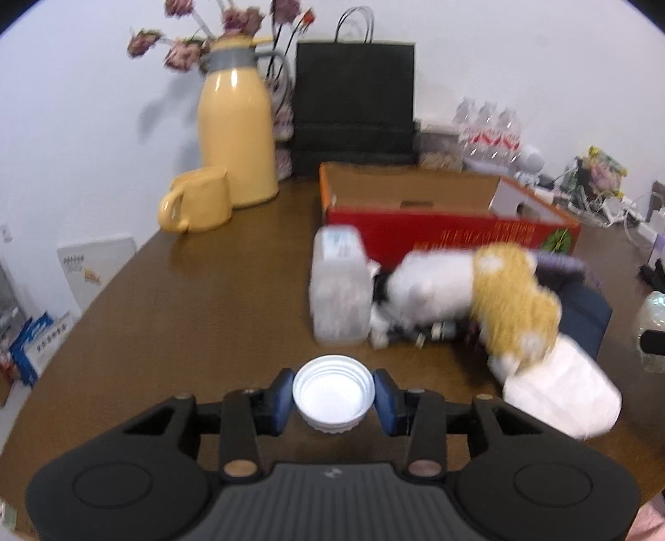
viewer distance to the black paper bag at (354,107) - 60.3 cm.
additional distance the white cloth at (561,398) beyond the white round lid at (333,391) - 3.3 cm.
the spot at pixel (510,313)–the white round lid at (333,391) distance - 12.3 cm.
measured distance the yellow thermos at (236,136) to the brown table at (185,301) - 31.6 cm.
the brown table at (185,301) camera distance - 29.2 cm.
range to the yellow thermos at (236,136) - 47.7 cm.
